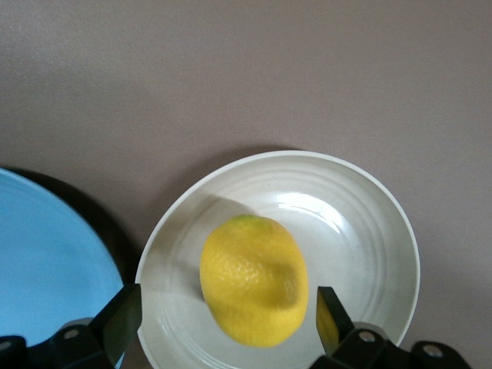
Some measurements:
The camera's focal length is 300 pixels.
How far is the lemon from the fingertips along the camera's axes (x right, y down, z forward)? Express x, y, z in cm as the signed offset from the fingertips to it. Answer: (1.3, -2.0, -1.6)
